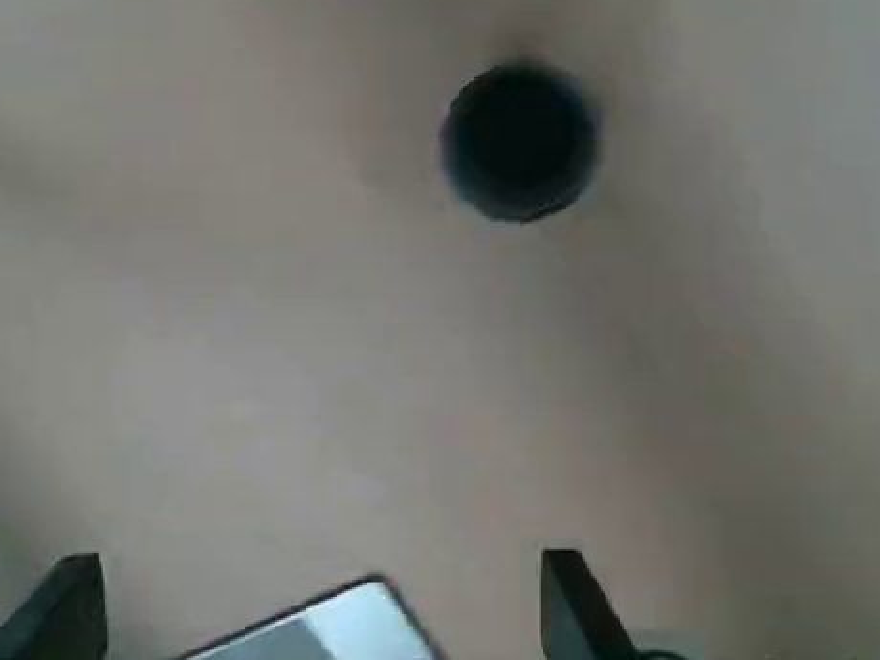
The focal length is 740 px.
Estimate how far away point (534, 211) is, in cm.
43.9
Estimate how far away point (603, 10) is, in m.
0.477
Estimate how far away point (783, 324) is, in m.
0.508
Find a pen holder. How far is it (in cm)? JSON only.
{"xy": [521, 142], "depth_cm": 49.7}
